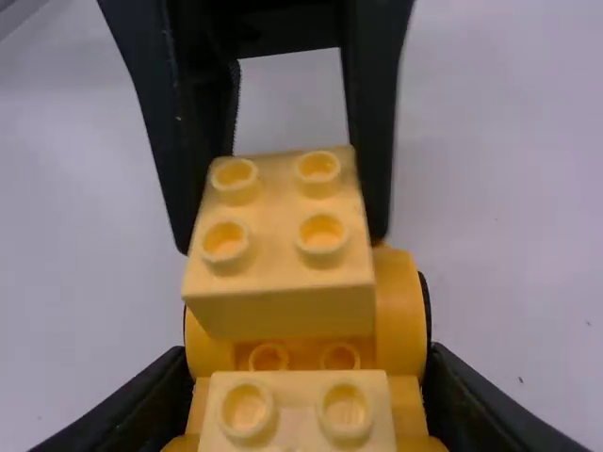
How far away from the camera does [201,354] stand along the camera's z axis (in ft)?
0.252

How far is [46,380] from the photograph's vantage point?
116 millimetres

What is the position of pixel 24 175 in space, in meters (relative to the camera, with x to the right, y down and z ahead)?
(-0.146, -0.029, 0.191)

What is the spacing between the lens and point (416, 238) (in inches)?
5.56

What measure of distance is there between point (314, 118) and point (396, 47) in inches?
5.46

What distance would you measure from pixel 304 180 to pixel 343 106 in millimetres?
151

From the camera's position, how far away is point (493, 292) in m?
0.123

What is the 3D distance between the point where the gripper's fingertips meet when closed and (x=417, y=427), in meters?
0.034

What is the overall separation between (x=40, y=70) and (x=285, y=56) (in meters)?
0.191

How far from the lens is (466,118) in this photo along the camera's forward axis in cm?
19.2

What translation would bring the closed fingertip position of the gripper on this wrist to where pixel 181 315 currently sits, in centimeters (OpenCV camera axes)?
(-4.3, -0.5, 3.3)

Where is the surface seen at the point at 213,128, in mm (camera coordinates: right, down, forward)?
(-23, -27, 97)

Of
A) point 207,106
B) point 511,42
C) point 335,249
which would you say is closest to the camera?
point 335,249

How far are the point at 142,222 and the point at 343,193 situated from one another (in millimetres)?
117

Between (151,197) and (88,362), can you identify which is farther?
(151,197)

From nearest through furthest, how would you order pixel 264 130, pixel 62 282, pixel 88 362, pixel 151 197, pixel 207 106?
pixel 207 106, pixel 88 362, pixel 62 282, pixel 151 197, pixel 264 130

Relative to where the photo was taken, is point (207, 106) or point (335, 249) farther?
point (207, 106)

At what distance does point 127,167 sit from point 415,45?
0.670 feet

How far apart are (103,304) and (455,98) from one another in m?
0.201

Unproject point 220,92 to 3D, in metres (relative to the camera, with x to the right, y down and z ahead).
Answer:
(-0.023, -0.040, 0.106)

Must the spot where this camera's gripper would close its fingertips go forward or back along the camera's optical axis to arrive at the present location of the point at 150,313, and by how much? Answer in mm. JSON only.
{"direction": "forward", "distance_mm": 34}

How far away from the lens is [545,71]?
0.713ft

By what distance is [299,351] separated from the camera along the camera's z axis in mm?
74

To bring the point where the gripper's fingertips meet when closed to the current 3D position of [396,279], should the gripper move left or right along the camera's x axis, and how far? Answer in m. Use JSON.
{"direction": "right", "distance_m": 0.019}

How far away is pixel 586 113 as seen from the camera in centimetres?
18.6

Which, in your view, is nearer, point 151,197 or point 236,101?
point 236,101

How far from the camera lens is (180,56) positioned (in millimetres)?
74
